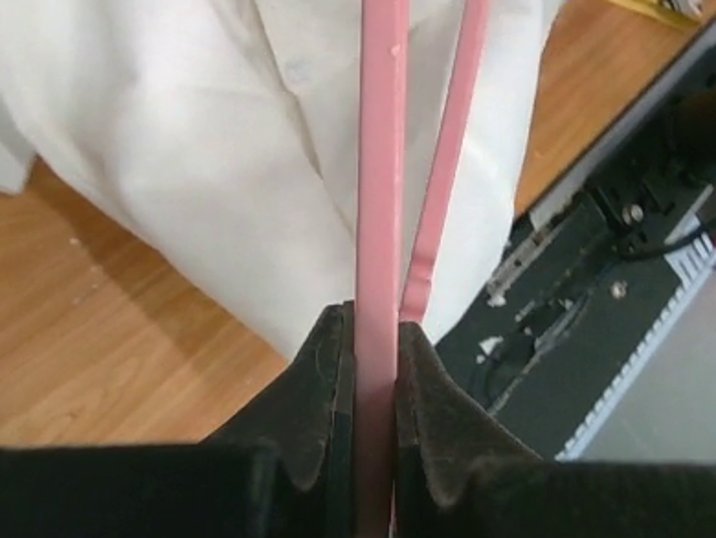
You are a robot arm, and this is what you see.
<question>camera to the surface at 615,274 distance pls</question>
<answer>The depth is 0.461 meters.</answer>
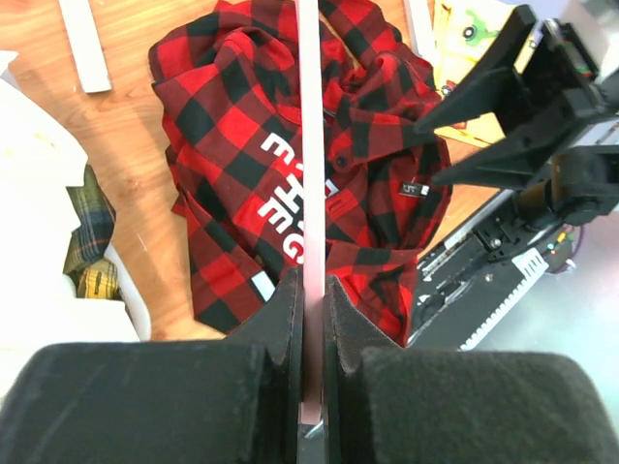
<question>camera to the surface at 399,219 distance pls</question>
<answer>The depth is 0.478 meters.</answer>
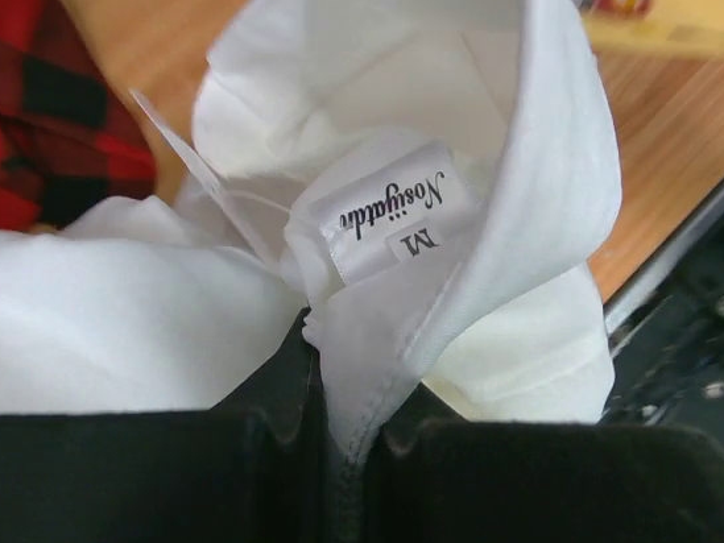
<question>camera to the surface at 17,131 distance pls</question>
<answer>The depth is 0.255 meters.</answer>
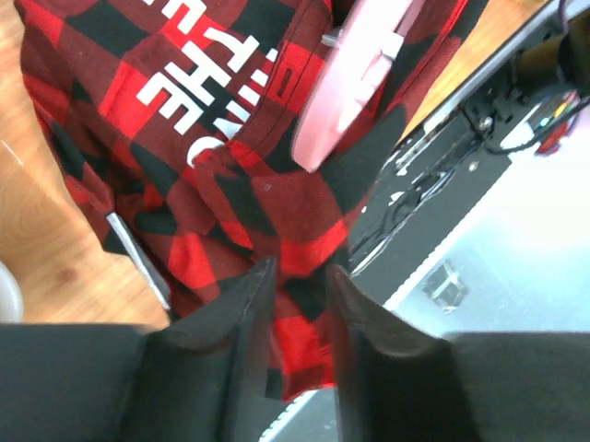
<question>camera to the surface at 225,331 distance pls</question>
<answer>The depth is 0.075 meters.</answer>
